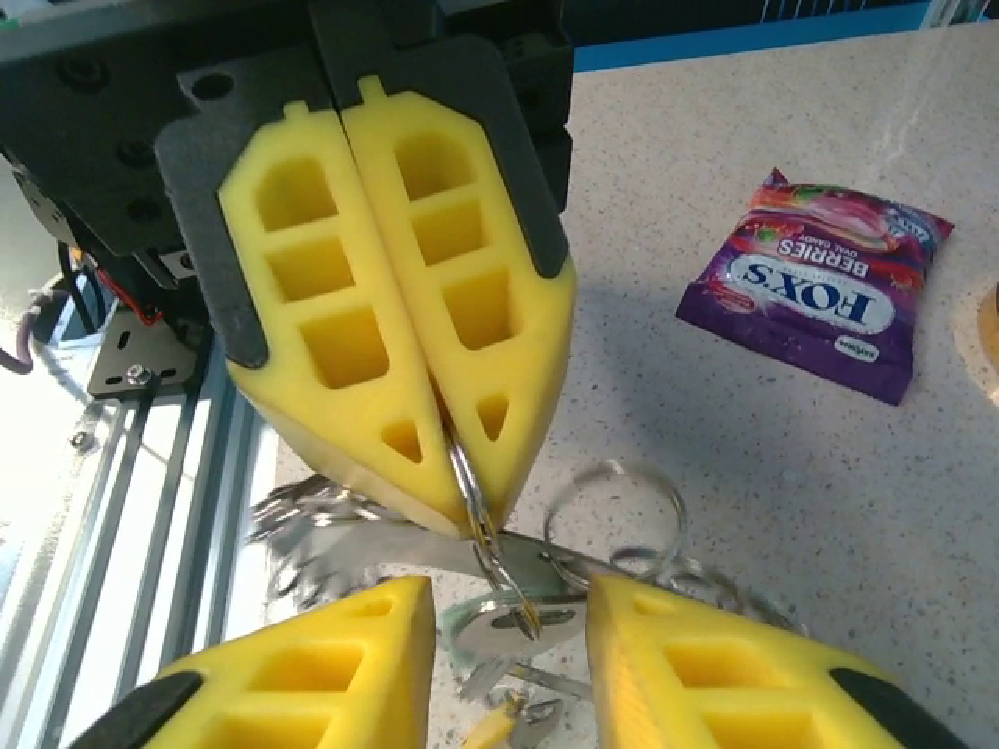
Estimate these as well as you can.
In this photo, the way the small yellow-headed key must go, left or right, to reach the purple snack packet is right.
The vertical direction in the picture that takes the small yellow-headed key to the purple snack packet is up.
